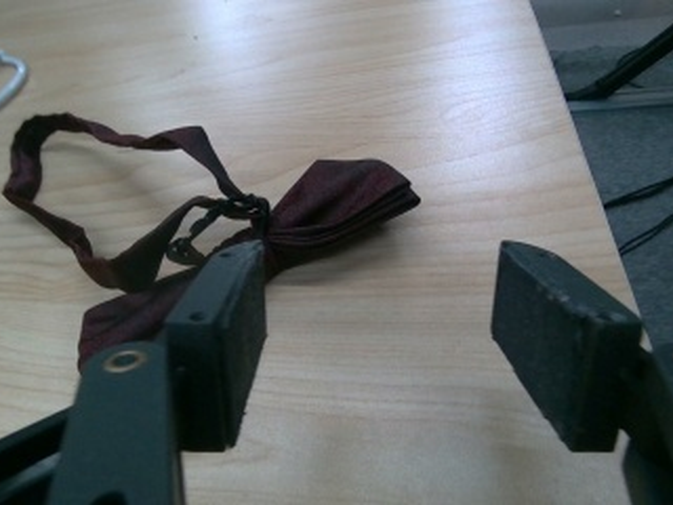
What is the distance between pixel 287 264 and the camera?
0.167 m

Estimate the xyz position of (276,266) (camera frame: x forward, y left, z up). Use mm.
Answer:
(163, 21, -5)

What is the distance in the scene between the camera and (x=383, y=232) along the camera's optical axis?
17.1 centimetres

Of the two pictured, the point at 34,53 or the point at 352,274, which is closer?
the point at 352,274

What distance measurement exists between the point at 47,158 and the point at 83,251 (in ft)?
0.335

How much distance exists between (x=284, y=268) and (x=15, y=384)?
3.92 inches

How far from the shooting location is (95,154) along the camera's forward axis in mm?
249

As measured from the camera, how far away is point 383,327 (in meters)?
0.144

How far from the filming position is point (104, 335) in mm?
149

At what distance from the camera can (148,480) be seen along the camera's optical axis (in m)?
0.048

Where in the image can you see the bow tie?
(341, 207)

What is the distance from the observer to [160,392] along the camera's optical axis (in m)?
0.061

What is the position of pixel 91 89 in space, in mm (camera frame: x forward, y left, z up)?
(306, 163, 109)

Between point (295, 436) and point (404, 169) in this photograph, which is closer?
point (295, 436)

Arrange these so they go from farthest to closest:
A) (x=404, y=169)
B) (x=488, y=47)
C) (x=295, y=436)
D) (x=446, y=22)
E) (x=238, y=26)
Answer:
(x=238, y=26) > (x=446, y=22) > (x=488, y=47) > (x=404, y=169) > (x=295, y=436)

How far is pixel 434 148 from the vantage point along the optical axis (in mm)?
196

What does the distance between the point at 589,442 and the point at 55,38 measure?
18.49 inches

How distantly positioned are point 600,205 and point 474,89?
3.58 inches
